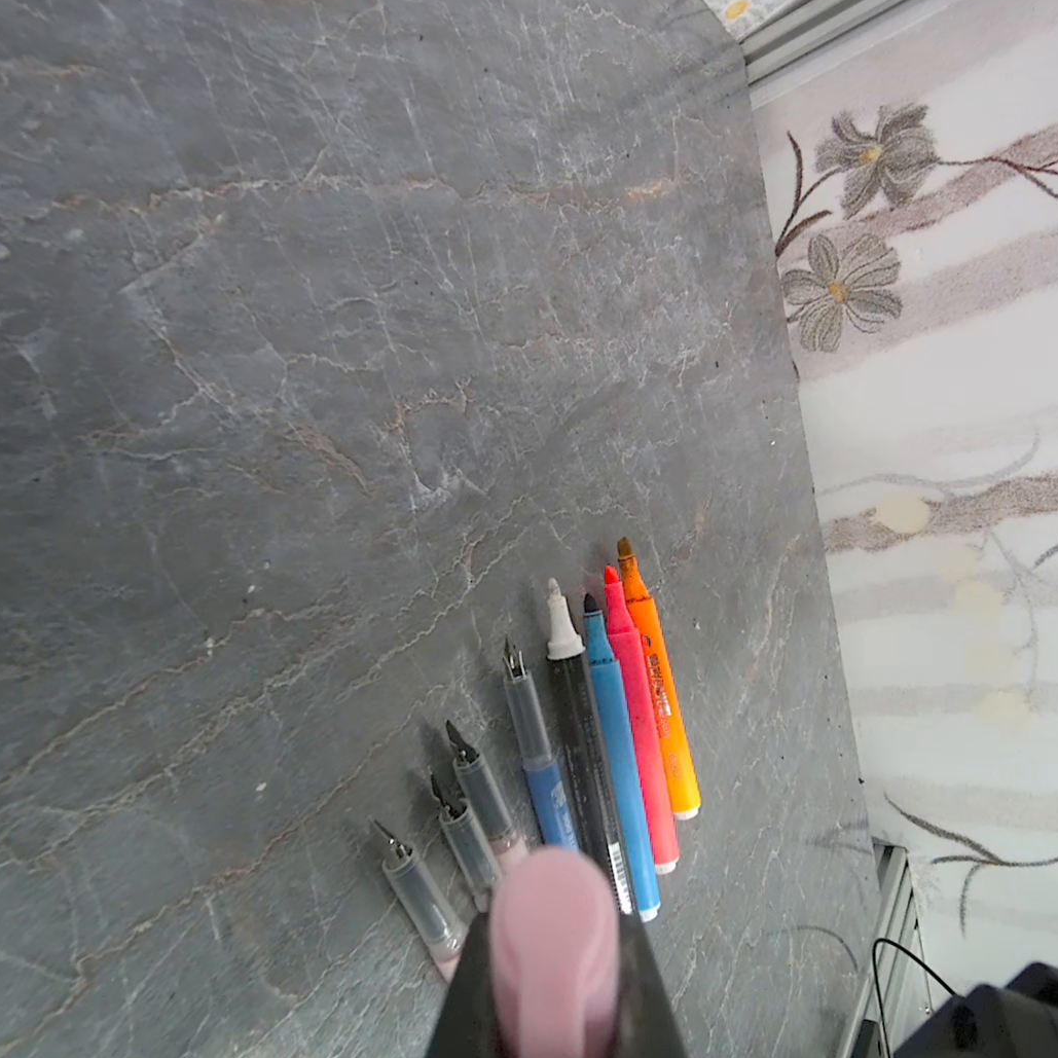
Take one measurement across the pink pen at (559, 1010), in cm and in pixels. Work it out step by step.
Actual span: about 1.2 cm
Edge pixels: (496, 1010), (616, 1010)
Span in the image = 616 - 496 = 120 px
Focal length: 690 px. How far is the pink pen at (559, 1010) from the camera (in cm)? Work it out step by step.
Depth = focal length * actual span / span in the image = 690 * 1.2 / 120 = 6.9 cm
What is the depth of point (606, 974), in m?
0.071
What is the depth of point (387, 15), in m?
0.225
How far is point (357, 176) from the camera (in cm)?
20.6
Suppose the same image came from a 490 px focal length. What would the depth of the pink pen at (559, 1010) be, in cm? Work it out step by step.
Depth = focal length * actual span / span in the image = 490 * 1.2 / 120 = 4.9 cm
